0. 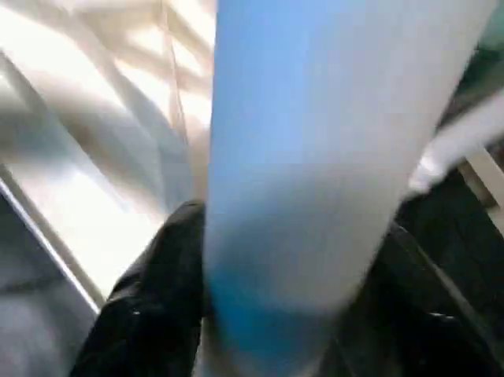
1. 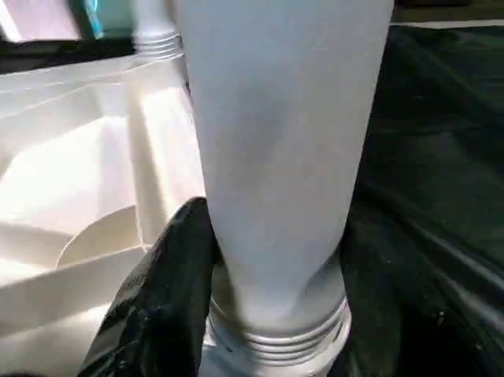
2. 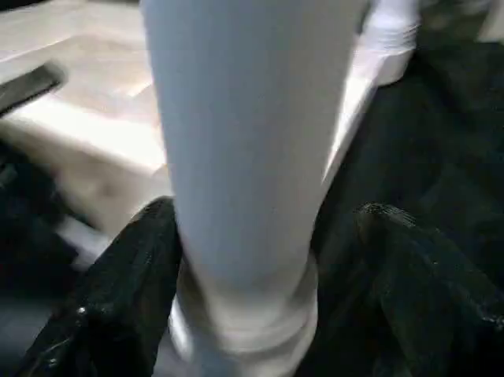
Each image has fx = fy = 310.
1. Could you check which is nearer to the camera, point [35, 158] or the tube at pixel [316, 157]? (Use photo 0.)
tube at pixel [316, 157]
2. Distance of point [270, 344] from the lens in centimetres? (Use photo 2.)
9.4
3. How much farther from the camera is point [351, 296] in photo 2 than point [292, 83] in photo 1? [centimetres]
11.4
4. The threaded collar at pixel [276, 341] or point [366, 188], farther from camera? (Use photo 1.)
point [366, 188]
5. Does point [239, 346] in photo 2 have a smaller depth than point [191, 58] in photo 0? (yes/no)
Yes
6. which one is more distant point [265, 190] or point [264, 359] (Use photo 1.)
point [264, 359]
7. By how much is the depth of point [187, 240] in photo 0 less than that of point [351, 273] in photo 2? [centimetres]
9.9
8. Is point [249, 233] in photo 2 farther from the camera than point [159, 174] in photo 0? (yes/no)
No
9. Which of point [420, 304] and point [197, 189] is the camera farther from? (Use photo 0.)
point [197, 189]
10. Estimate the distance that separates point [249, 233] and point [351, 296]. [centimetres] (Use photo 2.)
11.6
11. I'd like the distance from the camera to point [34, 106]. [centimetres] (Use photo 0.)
22.8
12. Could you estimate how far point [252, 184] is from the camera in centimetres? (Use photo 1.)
6.1
